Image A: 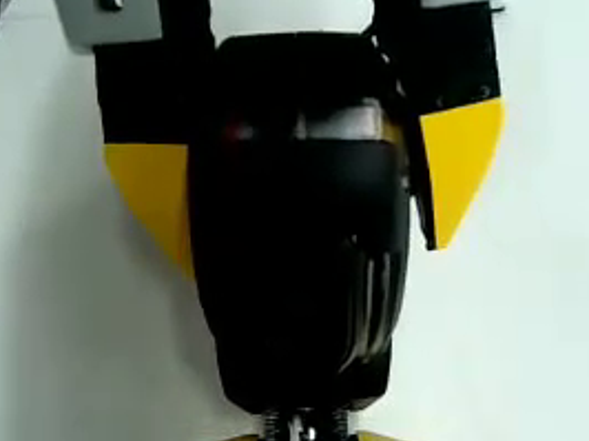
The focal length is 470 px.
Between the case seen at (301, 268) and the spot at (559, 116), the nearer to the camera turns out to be the case seen at (301, 268).
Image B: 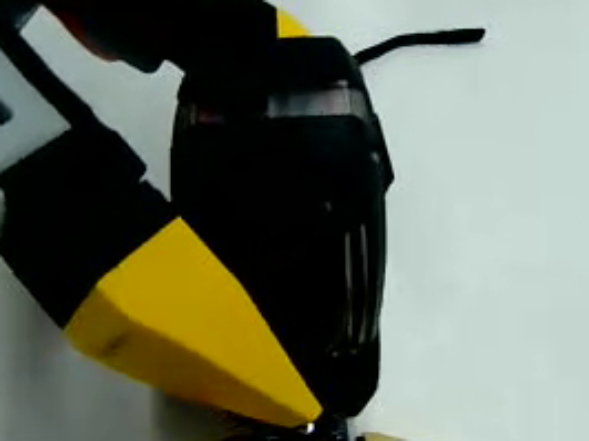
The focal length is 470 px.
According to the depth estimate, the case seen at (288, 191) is 8.4 centimetres from the camera.
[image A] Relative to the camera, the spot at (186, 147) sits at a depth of 9.8 centimetres.
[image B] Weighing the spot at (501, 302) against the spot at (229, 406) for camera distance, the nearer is the spot at (229, 406).
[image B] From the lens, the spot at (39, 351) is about 14.5 centimetres away.
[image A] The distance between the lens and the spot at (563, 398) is 12.9 centimetres.
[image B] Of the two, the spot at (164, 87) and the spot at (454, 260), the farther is the spot at (164, 87).
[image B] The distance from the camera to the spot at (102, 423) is 12.9 centimetres.
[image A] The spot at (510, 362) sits 13.8 centimetres from the camera.
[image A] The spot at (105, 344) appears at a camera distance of 14.9 centimetres.
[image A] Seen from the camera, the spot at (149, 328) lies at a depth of 15.1 centimetres.
